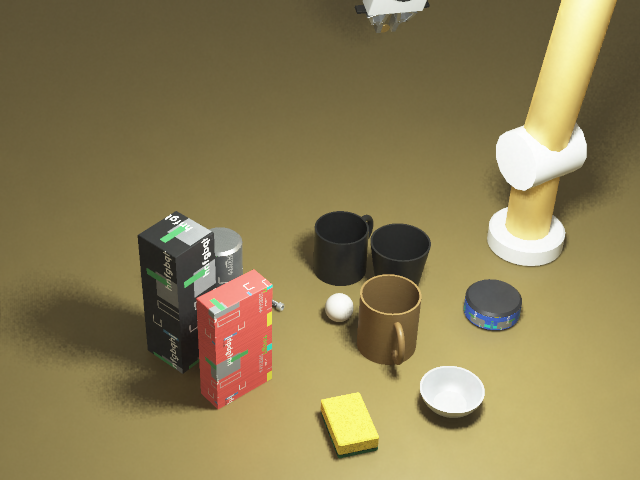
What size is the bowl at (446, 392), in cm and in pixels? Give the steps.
Real size ≈ 8.6 cm
Edge pixels: (421, 392), (484, 392)
Size in pixels = 484 − 421 = 63 px
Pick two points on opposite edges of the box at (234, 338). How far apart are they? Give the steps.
Real size ≈ 10.4 cm
Edge pixels: (198, 340), (271, 337)
Size in pixels = √((271 − 198)² + (340 − 337)²) = 73 px
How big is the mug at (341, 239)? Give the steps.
Real size ≈ 11.8 cm
Edge pixels: (334, 285), (346, 211)
Size in pixels = √((346 − 334)² + (285 − 211)²) = 75 px
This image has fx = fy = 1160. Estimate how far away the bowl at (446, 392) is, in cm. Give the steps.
Depth = focal length × real size ÷ size in pixels = 1160 × 8.6 ÷ 63 = 158.3 cm
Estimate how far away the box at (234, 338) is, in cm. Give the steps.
Depth = focal length × real size ÷ size in pixels = 1160 × 10.4 ÷ 73 = 165.3 cm
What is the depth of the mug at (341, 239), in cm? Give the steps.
Depth = focal length × real size ÷ size in pixels = 1160 × 11.8 ÷ 75 = 182.5 cm
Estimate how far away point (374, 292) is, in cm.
167.9
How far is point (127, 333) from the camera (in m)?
1.70
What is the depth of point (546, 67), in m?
1.65
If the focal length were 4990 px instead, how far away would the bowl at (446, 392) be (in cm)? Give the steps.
Depth = focal length × real size ÷ size in pixels = 4990 × 8.6 ÷ 63 = 681.2 cm
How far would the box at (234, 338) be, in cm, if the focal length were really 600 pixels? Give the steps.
Depth = focal length × real size ÷ size in pixels = 600 × 10.4 ÷ 73 = 85.5 cm
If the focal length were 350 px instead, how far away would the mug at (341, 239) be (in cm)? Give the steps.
Depth = focal length × real size ÷ size in pixels = 350 × 11.8 ÷ 75 = 55.1 cm
